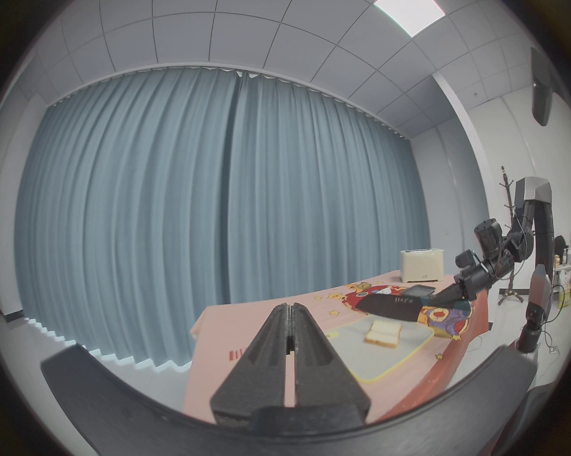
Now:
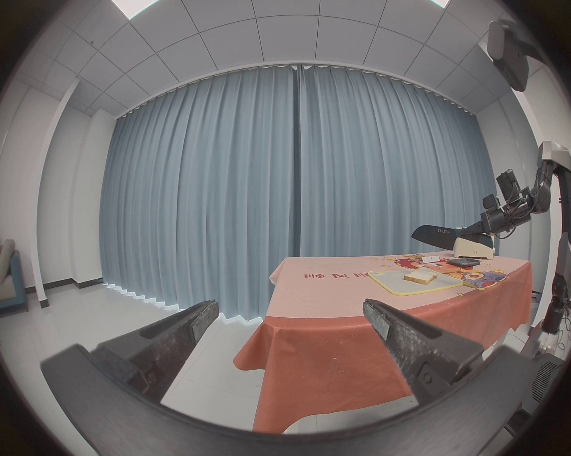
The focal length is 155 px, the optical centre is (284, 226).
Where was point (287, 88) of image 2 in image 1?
[226, 93]
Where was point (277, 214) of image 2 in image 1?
[200, 241]
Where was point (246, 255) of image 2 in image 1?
[165, 292]
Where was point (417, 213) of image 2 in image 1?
[353, 233]
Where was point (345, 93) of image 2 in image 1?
[287, 108]
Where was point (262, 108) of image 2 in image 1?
[194, 112]
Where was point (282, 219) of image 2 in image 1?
[206, 246]
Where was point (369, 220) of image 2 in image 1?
[305, 243]
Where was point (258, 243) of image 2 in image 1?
[178, 276]
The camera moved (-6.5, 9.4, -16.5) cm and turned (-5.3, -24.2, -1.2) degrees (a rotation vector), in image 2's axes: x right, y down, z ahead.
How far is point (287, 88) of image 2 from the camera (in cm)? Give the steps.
Match in image 1: (226, 93)
Lens distortion: too large to triangulate
Estimated depth ≈ 130.5 cm
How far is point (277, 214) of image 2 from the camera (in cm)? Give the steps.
Match in image 1: (200, 241)
Lens distortion: too large to triangulate
Estimated depth ≈ 129.2 cm
